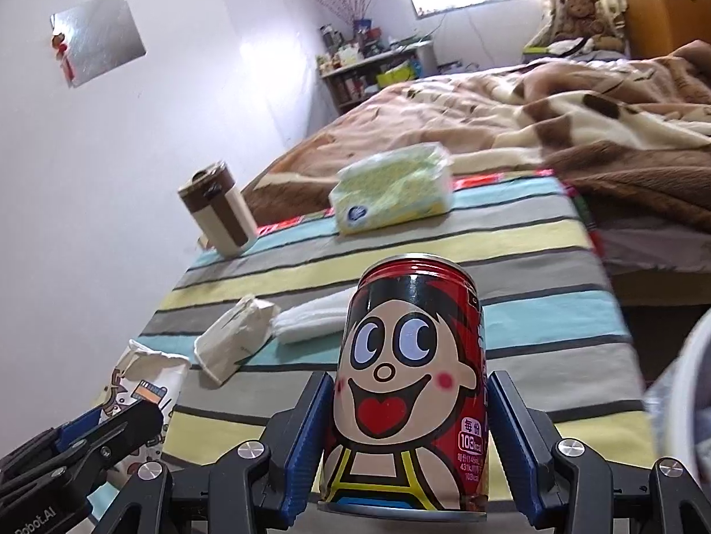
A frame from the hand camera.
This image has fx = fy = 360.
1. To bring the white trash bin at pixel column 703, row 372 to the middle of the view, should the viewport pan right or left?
right
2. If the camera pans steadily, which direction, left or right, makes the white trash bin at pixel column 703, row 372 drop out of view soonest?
left
